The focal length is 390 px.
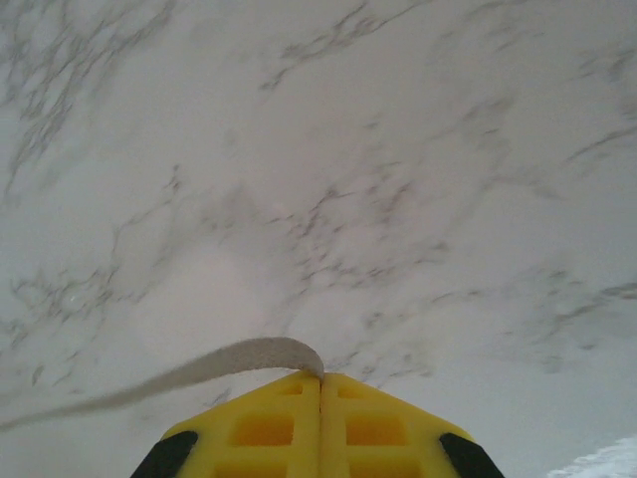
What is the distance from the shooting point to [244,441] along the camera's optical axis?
0.238 feet

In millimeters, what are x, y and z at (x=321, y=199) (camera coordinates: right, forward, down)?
(2, 188, -20)

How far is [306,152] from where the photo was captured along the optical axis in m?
0.192

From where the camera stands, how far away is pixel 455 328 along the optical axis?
0.164 meters

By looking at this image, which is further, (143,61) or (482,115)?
(143,61)

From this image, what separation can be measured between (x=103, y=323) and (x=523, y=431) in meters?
0.221

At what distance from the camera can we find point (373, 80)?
18.3cm

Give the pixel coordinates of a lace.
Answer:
(248, 354)

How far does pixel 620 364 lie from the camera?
5.70 inches

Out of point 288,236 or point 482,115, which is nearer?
point 482,115

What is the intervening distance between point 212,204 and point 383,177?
91 mm

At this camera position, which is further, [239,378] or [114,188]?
[114,188]

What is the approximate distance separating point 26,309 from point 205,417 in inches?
9.61

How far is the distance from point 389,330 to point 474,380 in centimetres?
4.0

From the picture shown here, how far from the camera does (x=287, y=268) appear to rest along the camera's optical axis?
0.191m

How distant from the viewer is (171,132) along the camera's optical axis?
220 millimetres

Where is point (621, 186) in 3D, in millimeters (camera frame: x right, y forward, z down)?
(116, 148, -21)

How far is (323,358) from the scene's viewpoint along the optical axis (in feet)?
0.598
